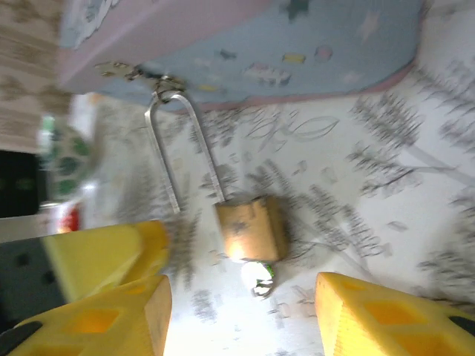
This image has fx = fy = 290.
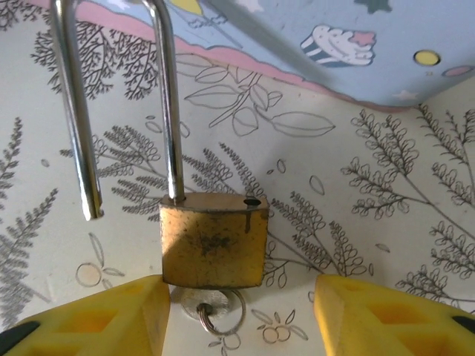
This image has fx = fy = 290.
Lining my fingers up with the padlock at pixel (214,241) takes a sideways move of 0.3 inches to the left.
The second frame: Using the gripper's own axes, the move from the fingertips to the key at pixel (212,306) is 0.4 inches to the left, 0.3 inches down and 0.1 inches back.
